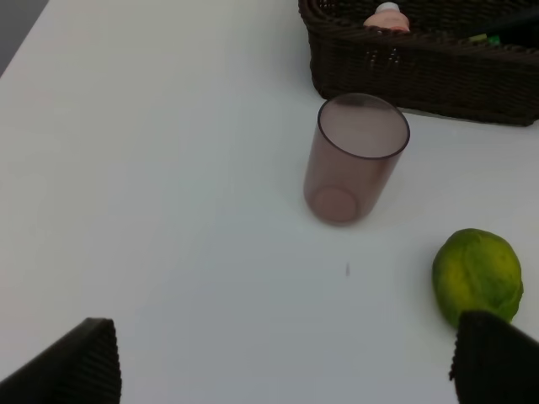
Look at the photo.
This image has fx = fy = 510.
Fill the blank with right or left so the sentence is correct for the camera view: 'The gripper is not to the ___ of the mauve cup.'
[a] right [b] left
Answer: a
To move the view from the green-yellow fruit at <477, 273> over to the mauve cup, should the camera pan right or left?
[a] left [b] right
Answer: a
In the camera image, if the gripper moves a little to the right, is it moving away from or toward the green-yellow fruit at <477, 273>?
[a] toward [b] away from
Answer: a
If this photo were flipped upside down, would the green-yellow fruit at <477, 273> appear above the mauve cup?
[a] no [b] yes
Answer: b
